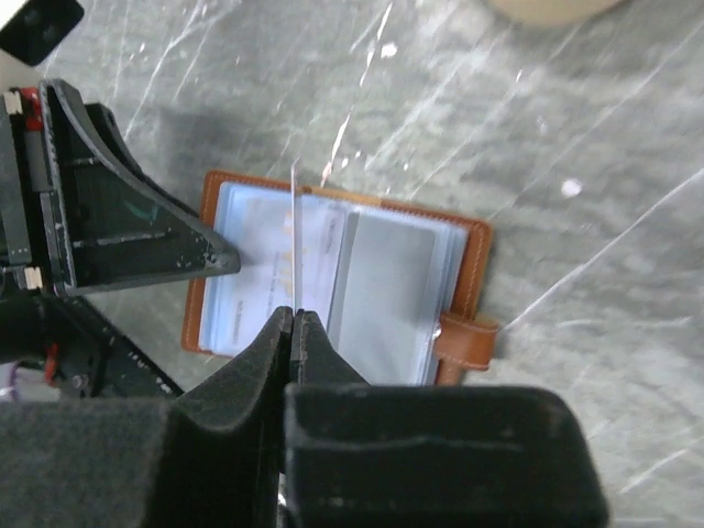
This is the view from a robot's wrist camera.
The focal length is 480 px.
Q: Which sits in front relative to the camera, the spot at pixel column 283, row 325 or the holder at column 392, row 287? Answer in a sentence.
A: The spot at pixel column 283, row 325 is the nearer one.
Q: Tell me the distance from the camera to the spot at pixel column 619, row 285. Use cm. Round it. Tell me briefly.
A: Roughly 20 centimetres from the viewpoint.
Q: Which has more distance from the camera: the spot at pixel column 241, row 68 or the spot at pixel column 168, row 340? Answer in a sentence.
A: The spot at pixel column 168, row 340 is the more distant one.
